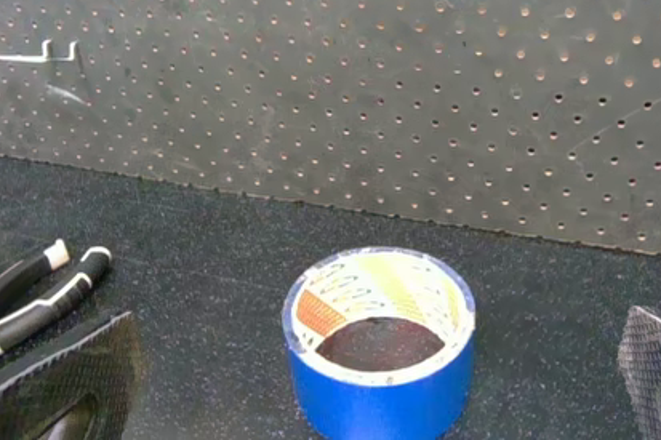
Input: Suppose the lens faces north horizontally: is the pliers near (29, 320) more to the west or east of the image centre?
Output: west
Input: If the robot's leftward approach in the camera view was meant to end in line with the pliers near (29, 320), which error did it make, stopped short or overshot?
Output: stopped short
